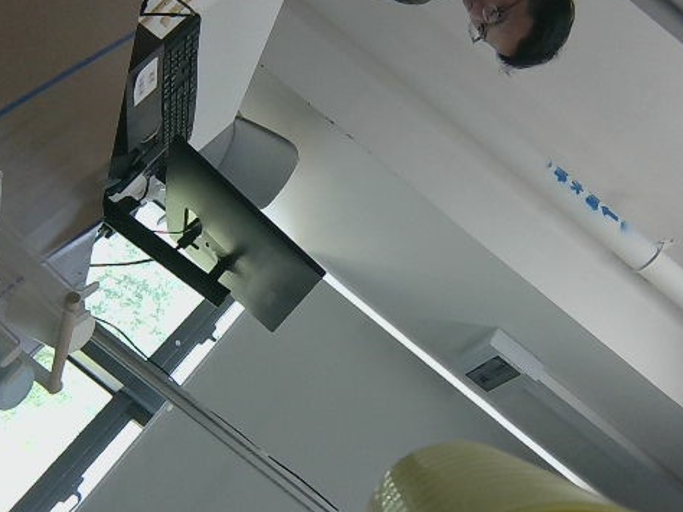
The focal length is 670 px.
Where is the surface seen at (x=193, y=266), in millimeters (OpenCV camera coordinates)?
(-274, 19, 1235)

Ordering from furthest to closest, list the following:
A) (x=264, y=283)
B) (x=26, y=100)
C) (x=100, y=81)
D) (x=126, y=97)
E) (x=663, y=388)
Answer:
(x=663, y=388) > (x=264, y=283) > (x=126, y=97) > (x=100, y=81) > (x=26, y=100)

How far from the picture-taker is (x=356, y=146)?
2419 mm

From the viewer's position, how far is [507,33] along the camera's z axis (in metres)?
1.55

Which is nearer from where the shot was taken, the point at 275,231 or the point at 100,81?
the point at 100,81

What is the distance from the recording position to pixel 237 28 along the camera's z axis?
1344 millimetres

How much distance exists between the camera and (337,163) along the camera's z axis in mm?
2529

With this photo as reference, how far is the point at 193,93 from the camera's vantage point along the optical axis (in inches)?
52.62

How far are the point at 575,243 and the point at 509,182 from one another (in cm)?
33.9

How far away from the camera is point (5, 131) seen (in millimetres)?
670

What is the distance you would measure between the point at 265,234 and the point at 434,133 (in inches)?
64.33

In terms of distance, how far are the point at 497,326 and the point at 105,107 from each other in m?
2.10

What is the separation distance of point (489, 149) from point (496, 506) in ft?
8.24

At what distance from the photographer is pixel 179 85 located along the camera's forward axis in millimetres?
1245

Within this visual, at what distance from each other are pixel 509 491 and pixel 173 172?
1022 mm

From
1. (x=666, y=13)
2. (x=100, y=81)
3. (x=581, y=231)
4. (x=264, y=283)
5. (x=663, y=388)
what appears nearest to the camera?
(x=666, y=13)

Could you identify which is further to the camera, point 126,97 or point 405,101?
point 405,101

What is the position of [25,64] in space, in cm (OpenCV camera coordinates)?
(-29.5, -17.9, 62.2)

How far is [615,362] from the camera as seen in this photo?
2.45 metres

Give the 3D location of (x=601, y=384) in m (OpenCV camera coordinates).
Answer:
(0.990, 0.489, 2.563)

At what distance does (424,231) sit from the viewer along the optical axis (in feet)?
8.27

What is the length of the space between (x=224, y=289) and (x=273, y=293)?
0.09 meters
